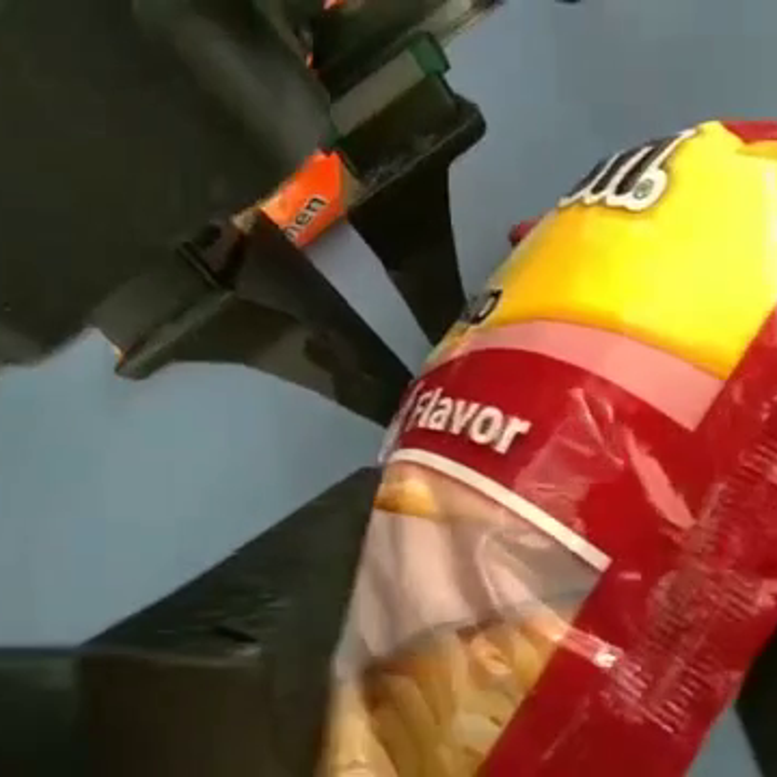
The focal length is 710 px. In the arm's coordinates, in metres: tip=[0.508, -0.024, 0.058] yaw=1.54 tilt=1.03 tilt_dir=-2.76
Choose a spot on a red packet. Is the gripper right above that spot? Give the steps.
Red packet: at (659, 456)
Going straight down, the gripper lands at: (554, 505)
Offset right in the image ≈ 0.026 m
Offset up in the image ≈ -0.010 m, after correcting for the viewing angle (in raw pixels, the point is above the landing spot)
Image right, in the arm's axes = (cos(yaw), sin(yaw)) = (cos(1.54), sin(1.54)) = (0.031, 1.000)
Image up, in the arm's axes = (-sin(yaw), cos(yaw)) = (-1.000, 0.031)
Move = offset right · image right + offset up · image up = 0.026 · (0.031, 1.000) + (-0.010) · (-1.000, 0.031) = (0.011, 0.026) m
Goal = tip + move = (0.508, -0.024) + (0.011, 0.026) = (0.519, 0.002) m
Distance to move = √(0.011² + 0.026²) = 0.028 m
Lined up (within 0.02 m)? 0.028 ≥ 0.02, so no
